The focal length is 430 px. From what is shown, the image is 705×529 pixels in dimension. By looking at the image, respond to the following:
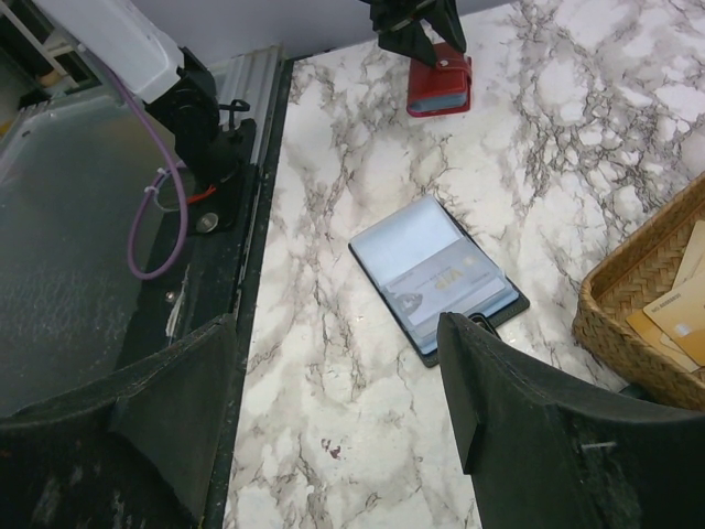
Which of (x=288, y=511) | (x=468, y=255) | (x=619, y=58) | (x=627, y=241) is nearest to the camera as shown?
(x=627, y=241)

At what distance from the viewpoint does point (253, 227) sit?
1.694 feet

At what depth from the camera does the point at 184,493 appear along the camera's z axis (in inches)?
4.13

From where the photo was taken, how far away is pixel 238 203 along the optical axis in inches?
21.02

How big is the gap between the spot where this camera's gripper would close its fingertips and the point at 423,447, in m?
0.225

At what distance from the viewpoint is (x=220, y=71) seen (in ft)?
2.419

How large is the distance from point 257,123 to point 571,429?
0.630 metres

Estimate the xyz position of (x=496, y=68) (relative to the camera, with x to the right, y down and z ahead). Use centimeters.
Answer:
(17.7, -25.1, 54.2)

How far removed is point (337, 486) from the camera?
1.094 feet

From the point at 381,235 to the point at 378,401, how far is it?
155 mm

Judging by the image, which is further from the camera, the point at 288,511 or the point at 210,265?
the point at 210,265

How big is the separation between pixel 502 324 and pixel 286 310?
8.12 inches

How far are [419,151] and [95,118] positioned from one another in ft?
2.052

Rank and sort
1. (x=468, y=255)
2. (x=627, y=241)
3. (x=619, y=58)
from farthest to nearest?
(x=619, y=58) → (x=468, y=255) → (x=627, y=241)

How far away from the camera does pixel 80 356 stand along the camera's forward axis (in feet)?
1.565

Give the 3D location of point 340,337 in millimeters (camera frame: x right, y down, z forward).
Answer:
(-14, 65, 401)

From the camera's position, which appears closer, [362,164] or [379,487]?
[379,487]

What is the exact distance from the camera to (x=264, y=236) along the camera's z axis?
0.502 m

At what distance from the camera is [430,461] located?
324 mm

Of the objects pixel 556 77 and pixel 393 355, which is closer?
pixel 393 355

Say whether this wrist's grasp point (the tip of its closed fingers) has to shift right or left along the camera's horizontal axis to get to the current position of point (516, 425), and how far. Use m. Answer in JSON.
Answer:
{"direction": "right", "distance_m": 0.037}

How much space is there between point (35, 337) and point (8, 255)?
7.66 inches

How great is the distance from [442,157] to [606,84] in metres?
0.200

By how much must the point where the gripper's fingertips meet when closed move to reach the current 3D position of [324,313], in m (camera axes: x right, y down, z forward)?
(-0.025, 0.025, 0.271)

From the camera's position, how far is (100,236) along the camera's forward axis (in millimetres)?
584

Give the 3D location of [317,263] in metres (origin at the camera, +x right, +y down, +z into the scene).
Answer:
(-0.040, -0.004, 0.455)

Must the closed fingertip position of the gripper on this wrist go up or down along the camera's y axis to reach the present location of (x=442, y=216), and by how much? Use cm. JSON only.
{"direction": "up", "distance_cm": 6.9}
